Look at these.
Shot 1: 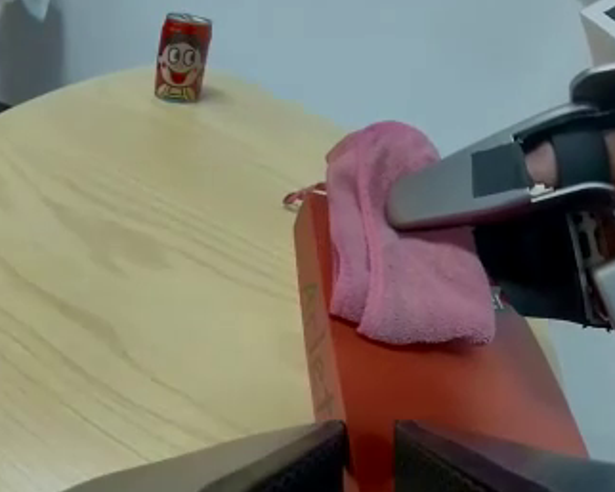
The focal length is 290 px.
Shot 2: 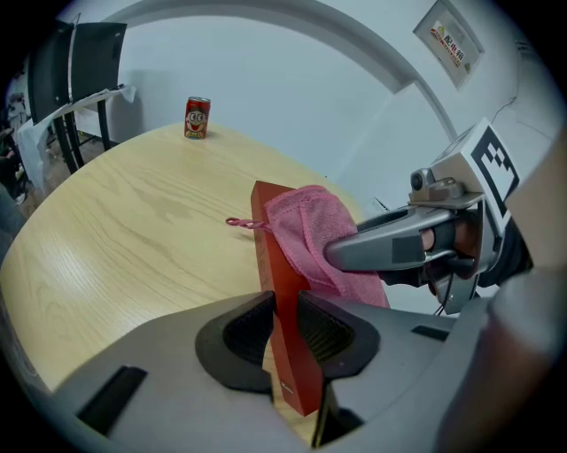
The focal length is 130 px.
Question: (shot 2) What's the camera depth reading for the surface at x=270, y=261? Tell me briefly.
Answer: Somewhere near 116 mm.

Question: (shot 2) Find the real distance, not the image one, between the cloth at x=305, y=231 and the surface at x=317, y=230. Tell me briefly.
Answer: About 11 mm, straight-line.

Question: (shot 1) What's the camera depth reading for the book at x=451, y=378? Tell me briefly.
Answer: Maybe 124 mm.

